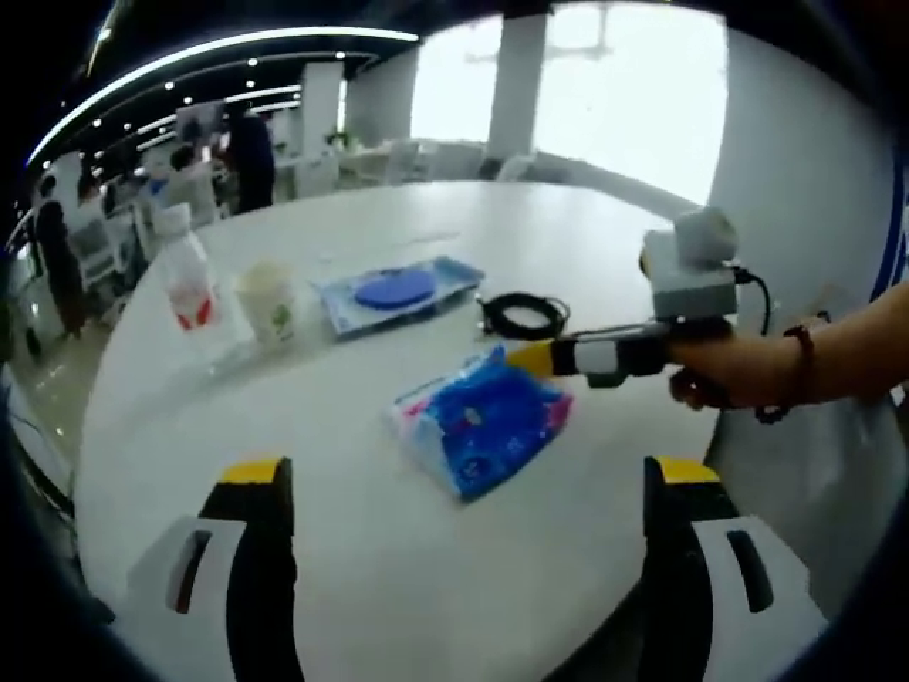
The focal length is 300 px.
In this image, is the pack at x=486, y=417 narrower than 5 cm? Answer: No
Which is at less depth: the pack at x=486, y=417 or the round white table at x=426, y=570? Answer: It looks like the round white table is nearer.
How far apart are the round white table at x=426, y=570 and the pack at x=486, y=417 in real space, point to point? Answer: About 4.6 in.
